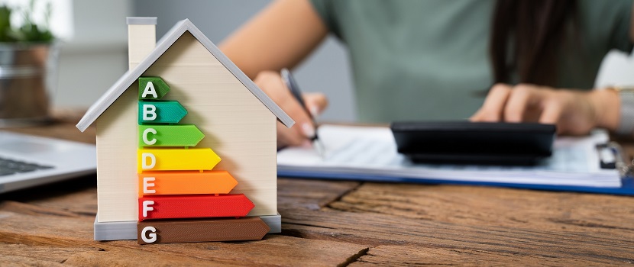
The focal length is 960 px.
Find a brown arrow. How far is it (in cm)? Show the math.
Location: (201, 230)
Edge pixels: (137, 232), (270, 229)
Span in the image = sqrt((270 - 137)^2 + (232 - 229)^2) = 133 px
Real span ≈ 8.2 cm
Distance from the camera = focal length * real span / span in the image = 960 * 8.2 / 133 = 59.2 cm
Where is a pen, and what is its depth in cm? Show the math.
Location: (301, 101)
Edge pixels: (284, 68), (322, 156)
Span in the image = sqrt((322 - 284)^2 + (156 - 68)^2) = 96 px
Real span ≈ 9.2 cm
Distance from the camera = focal length * real span / span in the image = 960 * 9.2 / 96 = 92.0 cm
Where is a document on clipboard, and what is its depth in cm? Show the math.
Location: (396, 167)
Edge pixels: (277, 155), (619, 173)
Span in the image = sqrt((619 - 277)^2 + (173 - 155)^2) = 342 px
Real span ≈ 28.5 cm
Distance from the camera = focal length * real span / span in the image = 960 * 28.5 / 342 = 80.0 cm
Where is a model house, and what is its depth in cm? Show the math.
Location: (205, 112)
Edge pixels: (97, 156), (270, 98)
Span in the image = sqrt((270 - 97)^2 + (156 - 98)^2) = 182 px
Real span ≈ 11.2 cm
Distance from the camera = focal length * real span / span in the image = 960 * 11.2 / 182 = 59.1 cm
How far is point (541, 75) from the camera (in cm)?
120.1
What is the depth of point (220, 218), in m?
0.595
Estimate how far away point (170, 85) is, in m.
0.584
